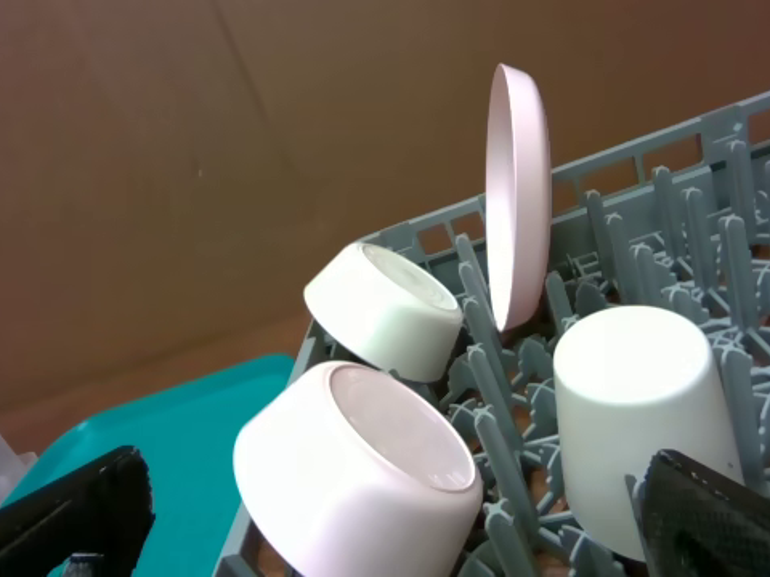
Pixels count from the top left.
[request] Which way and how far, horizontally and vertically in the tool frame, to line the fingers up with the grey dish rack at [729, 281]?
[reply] right: 20.1 centimetres / down: 5.6 centimetres
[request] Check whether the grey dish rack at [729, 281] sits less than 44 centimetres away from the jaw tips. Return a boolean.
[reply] true
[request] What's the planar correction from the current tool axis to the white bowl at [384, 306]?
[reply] left: 0.8 centimetres / down: 7.4 centimetres
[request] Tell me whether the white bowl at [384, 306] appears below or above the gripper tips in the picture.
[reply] above
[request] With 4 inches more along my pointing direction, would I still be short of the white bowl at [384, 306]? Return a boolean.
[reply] true
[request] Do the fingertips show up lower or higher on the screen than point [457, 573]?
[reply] higher
